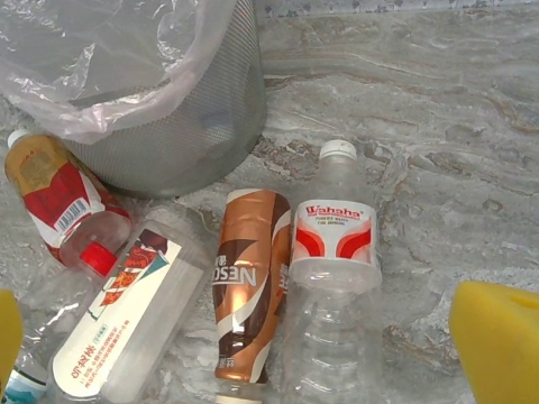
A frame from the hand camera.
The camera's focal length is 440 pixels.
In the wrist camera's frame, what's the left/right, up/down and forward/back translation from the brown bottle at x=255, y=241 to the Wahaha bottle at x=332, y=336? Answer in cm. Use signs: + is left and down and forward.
-5.8, 7.1, 0.2
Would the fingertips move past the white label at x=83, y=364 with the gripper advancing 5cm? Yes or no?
no
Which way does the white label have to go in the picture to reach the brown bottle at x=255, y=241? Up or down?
up
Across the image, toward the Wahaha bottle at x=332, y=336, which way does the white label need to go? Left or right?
right
